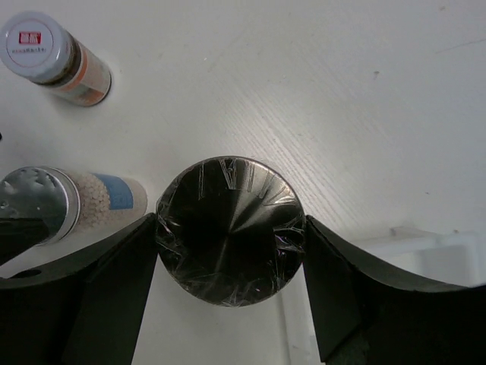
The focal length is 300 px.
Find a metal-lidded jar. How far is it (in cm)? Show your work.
Location: (229, 230)
Edge pixels: (230, 156), (230, 306)
Size in the image = 306 - 156 = 150 px
True size ≈ 6.6 cm
Distance from the camera = focal length * true size / size in the image = 300 * 6.6 / 150 = 13.2 cm
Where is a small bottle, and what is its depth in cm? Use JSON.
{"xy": [61, 61], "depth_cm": 27.2}
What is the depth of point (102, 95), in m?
0.351
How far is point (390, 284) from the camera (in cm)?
6.4
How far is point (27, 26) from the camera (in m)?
0.268
